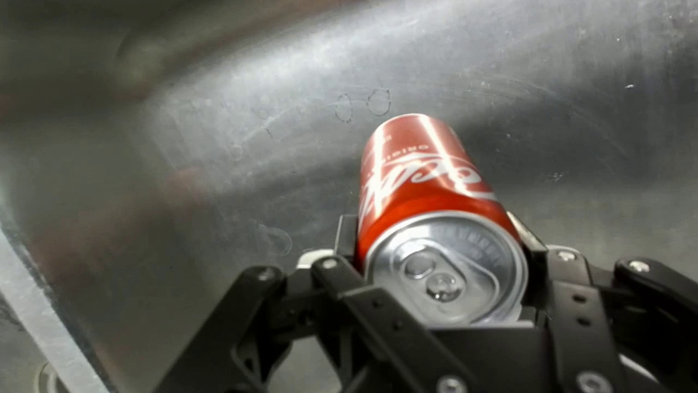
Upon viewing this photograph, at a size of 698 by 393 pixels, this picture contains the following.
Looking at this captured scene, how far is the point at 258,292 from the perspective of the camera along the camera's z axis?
4.25 inches

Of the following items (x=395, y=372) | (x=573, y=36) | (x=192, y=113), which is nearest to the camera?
(x=395, y=372)

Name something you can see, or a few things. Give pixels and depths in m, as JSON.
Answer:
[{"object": "red soda can", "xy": [422, 180], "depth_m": 0.144}]

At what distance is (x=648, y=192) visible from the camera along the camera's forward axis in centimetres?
25.1

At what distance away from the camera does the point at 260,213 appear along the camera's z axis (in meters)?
0.29

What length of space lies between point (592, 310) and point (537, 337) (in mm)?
14

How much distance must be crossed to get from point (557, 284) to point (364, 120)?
0.17 metres

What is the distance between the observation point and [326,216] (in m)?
0.28

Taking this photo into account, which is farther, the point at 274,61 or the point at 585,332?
the point at 274,61

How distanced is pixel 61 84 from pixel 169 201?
9.6 cm

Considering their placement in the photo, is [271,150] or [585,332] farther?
[271,150]

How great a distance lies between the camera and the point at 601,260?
0.27 meters

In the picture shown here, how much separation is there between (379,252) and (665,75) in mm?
212

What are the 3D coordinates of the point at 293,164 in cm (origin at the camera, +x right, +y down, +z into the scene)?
(-4.0, -2.2, 27.3)

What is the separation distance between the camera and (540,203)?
0.859 feet

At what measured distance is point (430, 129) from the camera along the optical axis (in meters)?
0.18

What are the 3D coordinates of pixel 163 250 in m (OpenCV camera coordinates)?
(-0.122, 0.035, 0.260)

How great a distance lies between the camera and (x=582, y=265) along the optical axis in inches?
4.78
